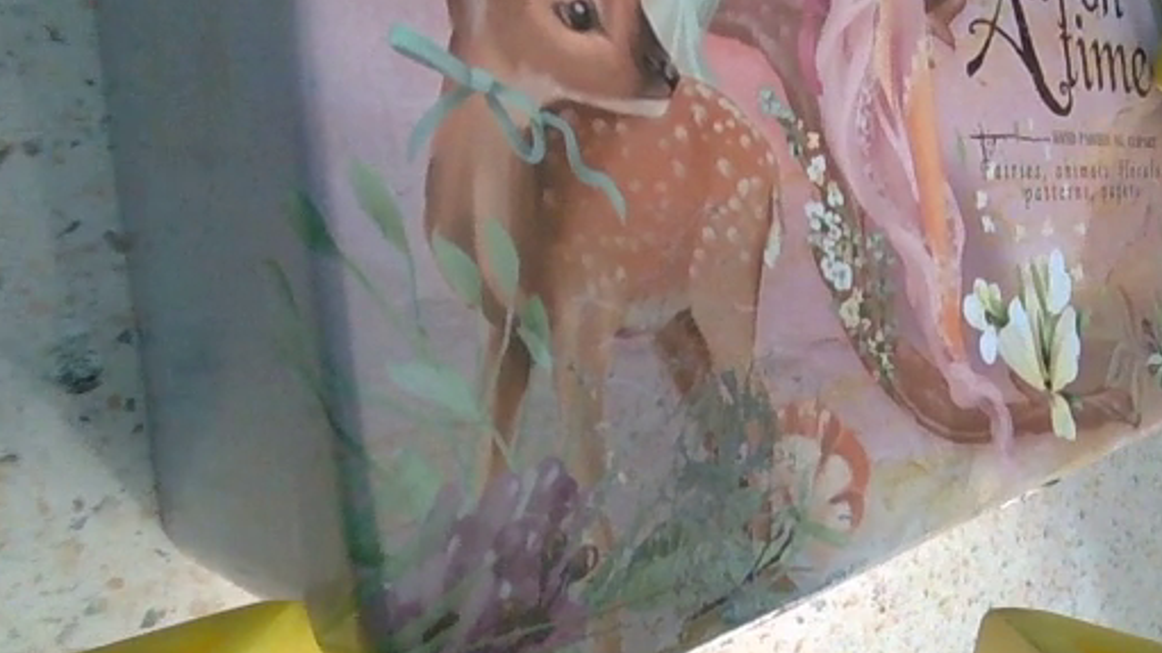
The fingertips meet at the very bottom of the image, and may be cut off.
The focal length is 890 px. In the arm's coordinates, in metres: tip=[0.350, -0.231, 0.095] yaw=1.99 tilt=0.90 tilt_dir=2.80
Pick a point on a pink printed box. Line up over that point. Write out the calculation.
Pink printed box: pixel (667, 189)
Where the gripper would land: (646, 651)
Offset right in the image: about -0.002 m
Offset up in the image: about 0.049 m
Image right, in the arm's axes = (cos(yaw), sin(yaw)) = (cos(1.99), sin(1.99)) = (-0.407, 0.913)
Image up, in the arm's axes = (-sin(yaw), cos(yaw)) = (-0.913, -0.407)
Move = offset right * image right + offset up * image up = -0.002 * (-0.407, 0.913) + 0.049 * (-0.913, -0.407) = (-0.044, -0.022) m
New position = tip + move = (0.350, -0.231) + (-0.044, -0.022) = (0.306, -0.253) m
Distance to move = sqrt((-0.044)^2 + (-0.022)^2) = 0.049 m
Already lined up (within 0.02 m)? 0.049 >= 0.02, so no
